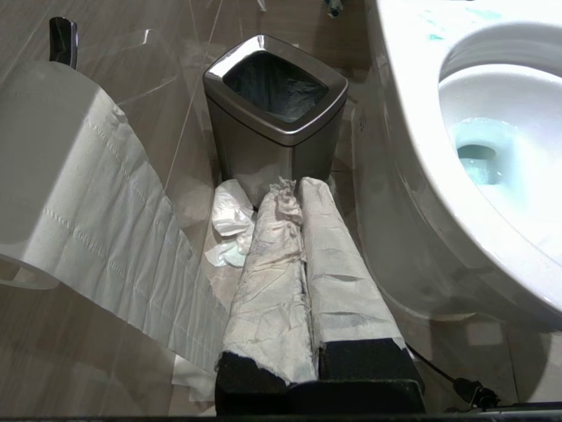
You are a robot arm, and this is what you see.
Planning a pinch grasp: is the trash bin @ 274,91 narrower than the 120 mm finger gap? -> nope
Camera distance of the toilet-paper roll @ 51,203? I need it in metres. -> Somewhere near 0.179 m.
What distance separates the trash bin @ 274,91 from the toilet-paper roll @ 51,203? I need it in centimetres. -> Looks like 64.4 cm.
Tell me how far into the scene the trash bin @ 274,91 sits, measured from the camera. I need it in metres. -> It's 0.763 m away.
